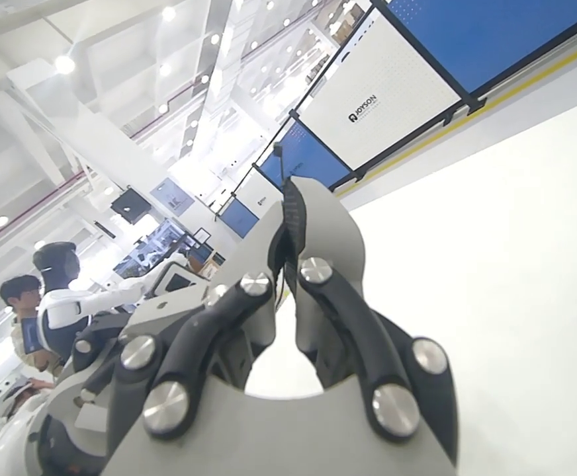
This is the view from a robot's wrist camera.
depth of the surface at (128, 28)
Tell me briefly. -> It's about 5.12 m away.
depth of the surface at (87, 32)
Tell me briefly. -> It's about 4.68 m away.
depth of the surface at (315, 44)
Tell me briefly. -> It's about 7.89 m away.
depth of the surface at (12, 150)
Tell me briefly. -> It's about 5.60 m away.
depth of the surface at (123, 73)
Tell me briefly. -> It's about 6.07 m away.
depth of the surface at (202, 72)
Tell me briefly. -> It's about 7.45 m away.
